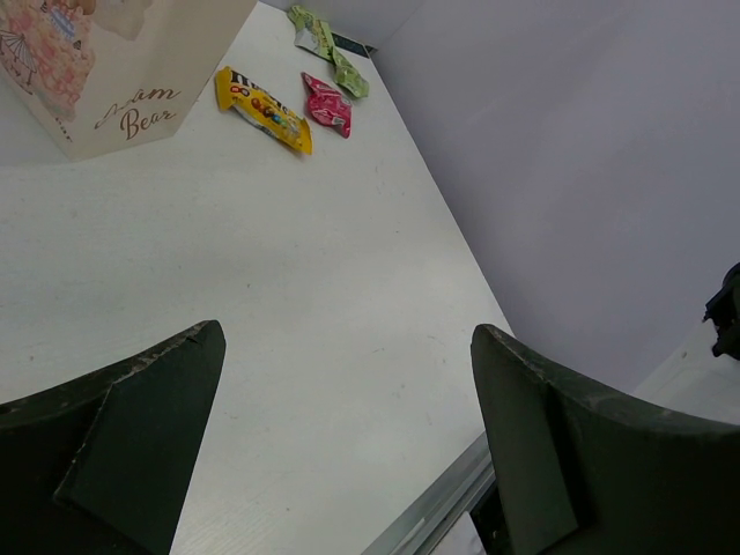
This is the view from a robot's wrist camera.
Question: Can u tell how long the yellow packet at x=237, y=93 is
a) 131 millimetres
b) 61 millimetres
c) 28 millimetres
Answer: a) 131 millimetres

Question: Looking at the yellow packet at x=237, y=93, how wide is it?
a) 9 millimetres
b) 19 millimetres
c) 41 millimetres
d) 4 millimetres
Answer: c) 41 millimetres

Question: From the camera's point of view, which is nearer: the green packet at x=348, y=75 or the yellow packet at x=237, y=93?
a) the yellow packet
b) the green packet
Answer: a) the yellow packet

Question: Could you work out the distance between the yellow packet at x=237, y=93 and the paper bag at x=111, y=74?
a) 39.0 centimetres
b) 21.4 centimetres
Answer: b) 21.4 centimetres

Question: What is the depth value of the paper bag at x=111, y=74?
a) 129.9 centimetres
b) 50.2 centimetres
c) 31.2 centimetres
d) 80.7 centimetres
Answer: c) 31.2 centimetres

